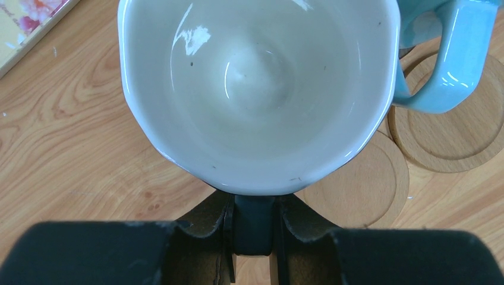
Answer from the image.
### The light blue mug at pixel x=459, y=20 doesn't move, so does the pale wooden coaster at pixel x=452, y=141 have to travel farther from the camera or closer to the camera to get to it?
closer

### In the photo, compared with the light blue mug at pixel x=459, y=20, is the pale wooden coaster at pixel x=452, y=141 down or up?
down

### moving the gripper right: does that increase its distance from the pale wooden coaster at pixel x=452, y=141?
No

### If the light blue mug at pixel x=459, y=20 moves to the left, does it get farther from the gripper?
No

